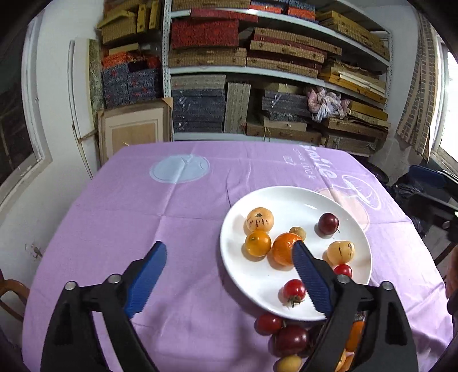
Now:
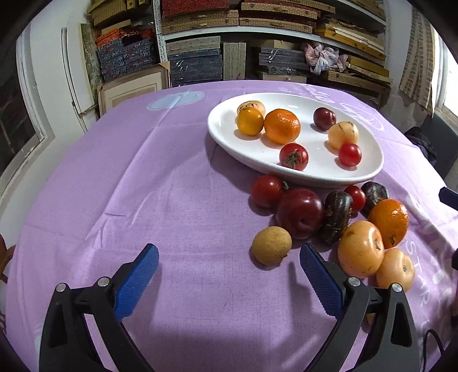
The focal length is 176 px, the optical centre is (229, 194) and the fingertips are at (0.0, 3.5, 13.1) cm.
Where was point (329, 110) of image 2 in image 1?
[334, 216]
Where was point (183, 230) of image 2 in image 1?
[206, 346]
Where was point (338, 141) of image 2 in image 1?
[335, 261]
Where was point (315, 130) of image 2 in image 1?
[317, 235]
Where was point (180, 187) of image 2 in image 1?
[199, 310]
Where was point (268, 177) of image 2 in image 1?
[271, 316]
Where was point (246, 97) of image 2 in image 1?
[255, 198]
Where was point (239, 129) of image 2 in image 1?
[247, 250]
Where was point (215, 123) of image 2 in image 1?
[227, 241]
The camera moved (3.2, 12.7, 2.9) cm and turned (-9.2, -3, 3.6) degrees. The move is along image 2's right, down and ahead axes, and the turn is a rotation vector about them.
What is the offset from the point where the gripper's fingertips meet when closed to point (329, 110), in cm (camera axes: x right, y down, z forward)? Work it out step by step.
In image 1: (334, 216)
Lens distortion: too large to triangulate
Depth by eye ~ 22.8 cm
Right of the camera ~ 16.0 cm
Down from the camera ~ -13.5 cm
From the fingertips = (right, down, depth) - fingertips = (16.0, -13.5, 22.8) - (0.0, 3.5, 13.1) = (16.0, -17.0, 9.7) cm
Is that point where the fingertips would close? no
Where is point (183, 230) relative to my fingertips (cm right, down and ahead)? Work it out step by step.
In image 1: (206, 346)
Lens distortion: too large to triangulate
Depth by eye ~ 15.1 cm
Right of the camera ~ -4.2 cm
Down from the camera ~ 3.3 cm
From the fingertips = (right, down, depth) - fingertips = (-4.2, 3.3, 15.1) - (0.0, 3.5, 13.1) = (-4.2, -0.2, 2.0) cm
Is that point where the fingertips would close? no
